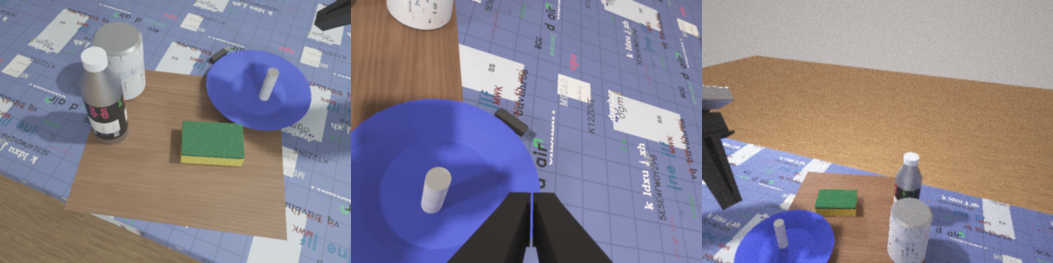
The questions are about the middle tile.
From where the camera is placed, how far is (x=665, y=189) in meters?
0.376

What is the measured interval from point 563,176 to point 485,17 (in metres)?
0.240

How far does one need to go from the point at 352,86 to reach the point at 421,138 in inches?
3.42

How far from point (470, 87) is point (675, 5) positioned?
1.669ft

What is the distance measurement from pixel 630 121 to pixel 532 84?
14.4cm

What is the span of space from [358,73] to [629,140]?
322 mm

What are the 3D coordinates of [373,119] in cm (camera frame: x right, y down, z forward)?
(-13.6, -1.1, 28.0)

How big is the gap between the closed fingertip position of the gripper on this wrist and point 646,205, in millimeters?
246

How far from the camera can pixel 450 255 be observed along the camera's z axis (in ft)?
0.837

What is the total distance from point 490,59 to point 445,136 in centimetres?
12.7

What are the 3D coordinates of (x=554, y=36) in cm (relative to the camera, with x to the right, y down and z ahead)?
(4.0, -13.9, 44.8)

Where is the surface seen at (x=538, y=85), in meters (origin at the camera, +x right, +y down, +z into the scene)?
(0.016, -0.058, 0.390)

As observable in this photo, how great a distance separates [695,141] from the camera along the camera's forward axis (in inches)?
17.28

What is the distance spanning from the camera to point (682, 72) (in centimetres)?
51.4

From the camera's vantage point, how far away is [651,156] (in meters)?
0.395

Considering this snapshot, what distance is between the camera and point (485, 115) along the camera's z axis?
12.65 inches

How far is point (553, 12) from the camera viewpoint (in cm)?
47.4

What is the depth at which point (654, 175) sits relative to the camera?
381mm

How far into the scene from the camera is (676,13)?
0.612 m
